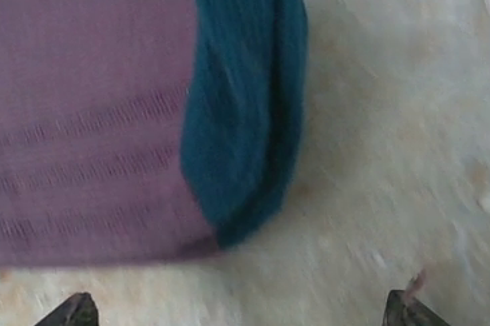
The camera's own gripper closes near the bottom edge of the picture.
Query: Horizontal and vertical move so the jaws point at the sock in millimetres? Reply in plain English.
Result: Lining up the fingers on the sock means moving them 32 mm to the left and 24 mm up.
